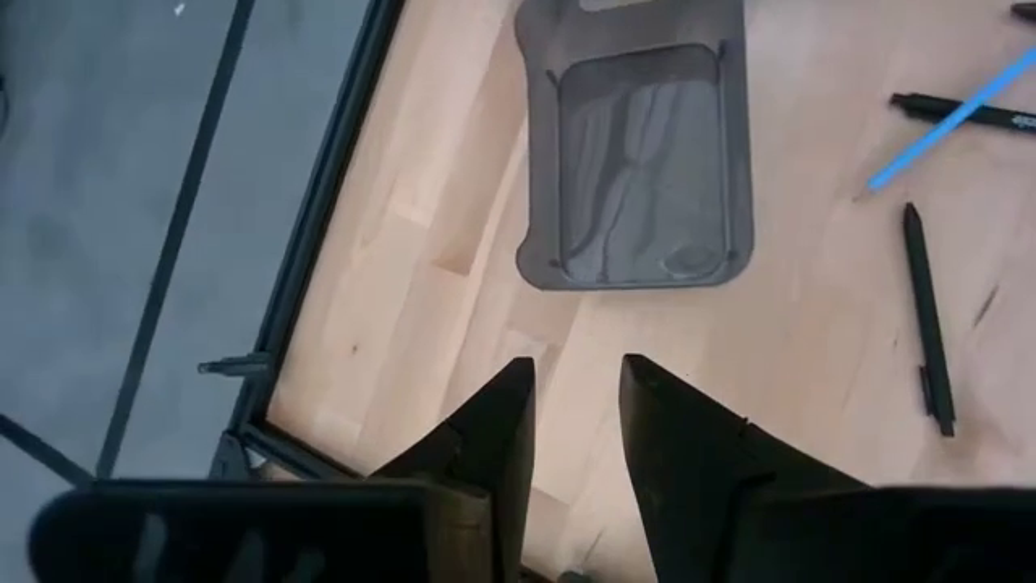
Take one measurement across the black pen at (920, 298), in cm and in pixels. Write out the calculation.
Physical size ≈ 14.3 cm
Edges: (906, 208), (944, 437)
Size in pixels = √((944 − 906)² + (437 − 208)²) = 232 px
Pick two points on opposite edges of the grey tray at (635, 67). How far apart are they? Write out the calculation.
Physical size ≈ 15.3 cm
Edges: (530, 145), (748, 142)
Size in pixels = √((748 − 530)² + (145 − 142)²) = 218 px
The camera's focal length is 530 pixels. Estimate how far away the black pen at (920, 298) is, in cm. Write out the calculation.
Distance = focal length × physical size ÷ size in pixels = 530 × 14.3 ÷ 232 = 32.7 cm
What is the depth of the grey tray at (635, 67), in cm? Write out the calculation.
Distance = focal length × physical size ÷ size in pixels = 530 × 15.3 ÷ 218 = 37.2 cm
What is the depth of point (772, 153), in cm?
36.2
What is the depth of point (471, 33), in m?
0.443
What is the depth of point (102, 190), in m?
1.879
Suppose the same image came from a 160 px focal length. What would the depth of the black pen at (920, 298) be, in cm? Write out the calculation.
Distance = focal length × physical size ÷ size in pixels = 160 × 14.3 ÷ 232 = 9.9 cm
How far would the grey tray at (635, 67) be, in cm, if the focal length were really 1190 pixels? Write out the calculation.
Distance = focal length × physical size ÷ size in pixels = 1190 × 15.3 ÷ 218 = 83.5 cm
